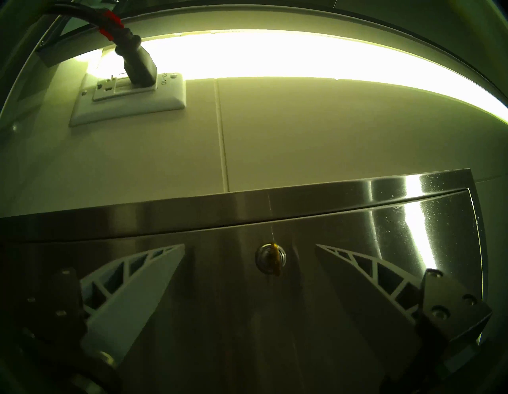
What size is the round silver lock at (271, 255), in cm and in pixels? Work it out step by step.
Actual size ~ 2.3 cm
Endpoints: (263, 272), (277, 244)
Size in pixels = sqrt((277 - 263)**2 + (272 - 244)**2) = 31 px
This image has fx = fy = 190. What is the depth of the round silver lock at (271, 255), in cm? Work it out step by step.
Depth = focal length * actual size / size in pixels = 190 * 2.3 / 31 = 14.1 cm
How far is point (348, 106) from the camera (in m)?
0.189
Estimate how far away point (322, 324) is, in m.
0.130
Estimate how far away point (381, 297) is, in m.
0.060
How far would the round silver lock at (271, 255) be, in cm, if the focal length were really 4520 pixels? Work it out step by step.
Depth = focal length * actual size / size in pixels = 4520 * 2.3 / 31 = 335.4 cm
